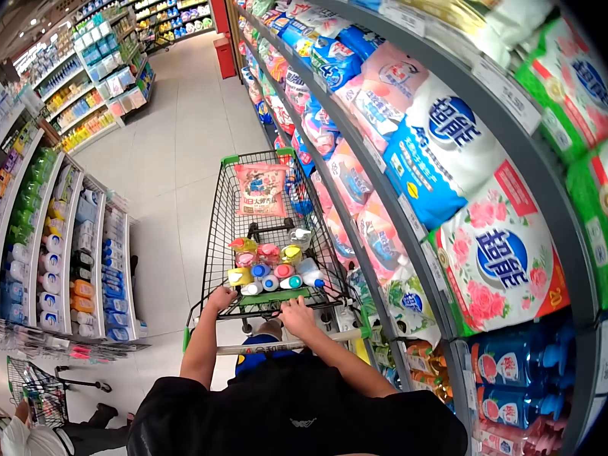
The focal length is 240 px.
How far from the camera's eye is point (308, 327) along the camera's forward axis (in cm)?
55.4

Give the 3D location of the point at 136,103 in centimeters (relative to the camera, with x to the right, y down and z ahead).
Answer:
(-181.8, -142.8, 184.7)

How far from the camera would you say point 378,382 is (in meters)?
0.394

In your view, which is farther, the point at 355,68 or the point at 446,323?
the point at 355,68

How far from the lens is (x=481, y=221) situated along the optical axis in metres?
0.267

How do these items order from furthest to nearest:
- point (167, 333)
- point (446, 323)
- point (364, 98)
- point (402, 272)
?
point (167, 333) → point (402, 272) → point (364, 98) → point (446, 323)

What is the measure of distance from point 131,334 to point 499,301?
171.5cm

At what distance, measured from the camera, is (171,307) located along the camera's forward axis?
1.363m

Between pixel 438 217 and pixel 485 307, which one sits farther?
pixel 438 217

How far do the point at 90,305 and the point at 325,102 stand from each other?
1.420m

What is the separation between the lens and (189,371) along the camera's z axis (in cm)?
38.1

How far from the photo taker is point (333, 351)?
0.489 m

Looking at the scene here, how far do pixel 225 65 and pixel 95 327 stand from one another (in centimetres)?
296.9

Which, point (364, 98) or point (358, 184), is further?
point (358, 184)

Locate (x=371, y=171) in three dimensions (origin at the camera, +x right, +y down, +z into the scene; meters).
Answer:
(0.162, -0.136, 0.533)

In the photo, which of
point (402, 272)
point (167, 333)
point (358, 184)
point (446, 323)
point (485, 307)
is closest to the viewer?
point (485, 307)

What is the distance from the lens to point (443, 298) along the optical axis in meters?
0.391

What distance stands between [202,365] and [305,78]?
2.956ft

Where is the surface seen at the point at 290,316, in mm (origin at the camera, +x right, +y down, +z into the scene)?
(-31, 228, 579)

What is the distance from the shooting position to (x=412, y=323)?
52.0 centimetres

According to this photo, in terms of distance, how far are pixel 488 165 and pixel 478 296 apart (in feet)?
0.652

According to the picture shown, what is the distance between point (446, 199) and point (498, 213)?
115 millimetres

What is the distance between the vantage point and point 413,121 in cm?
37.5
